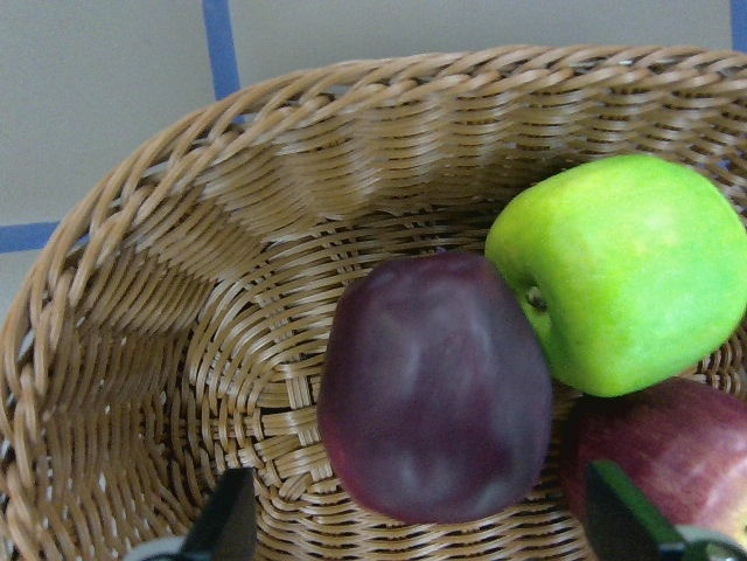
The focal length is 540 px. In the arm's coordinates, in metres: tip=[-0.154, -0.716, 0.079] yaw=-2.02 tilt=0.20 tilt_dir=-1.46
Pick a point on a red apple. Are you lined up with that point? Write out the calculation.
Red apple: pixel (675, 433)
Where the gripper would land: (415, 476)
Offset right in the picture: about 0.097 m
Offset up in the picture: about 0.002 m
Picture right, in the arm's axes = (cos(yaw), sin(yaw)) = (cos(-2.02), sin(-2.02)) = (-0.434, -0.901)
Picture up, in the arm's axes = (-sin(yaw), cos(yaw)) = (0.901, -0.434)
Move = offset right * picture right + offset up * picture up = 0.097 * (-0.434, -0.901) + 0.002 * (0.901, -0.434) = (-0.040, -0.088) m
Target = tip + move = (-0.154, -0.716) + (-0.040, -0.088) = (-0.194, -0.804) m
Distance to move = sqrt((-0.040)^2 + (-0.088)^2) = 0.097 m
Lined up (within 0.02 m)? 0.097 >= 0.02, so no
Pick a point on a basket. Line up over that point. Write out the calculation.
Basket: pixel (169, 318)
Where the gripper would land: (415, 476)
Offset right in the picture: about -0.078 m
Offset up in the picture: about 0.046 m
Picture right, in the arm's axes = (cos(yaw), sin(yaw)) = (cos(-2.02), sin(-2.02)) = (-0.434, -0.901)
Picture up, in the arm's axes = (-sin(yaw), cos(yaw)) = (0.901, -0.434)
Move = offset right * picture right + offset up * picture up = -0.078 * (-0.434, -0.901) + 0.046 * (0.901, -0.434) = (0.075, 0.050) m
Target = tip + move = (-0.154, -0.716) + (0.075, 0.050) = (-0.079, -0.666) m
Distance to move = sqrt(0.075^2 + 0.050^2) = 0.090 m
Already lined up (within 0.02 m)? 0.090 >= 0.02, so no
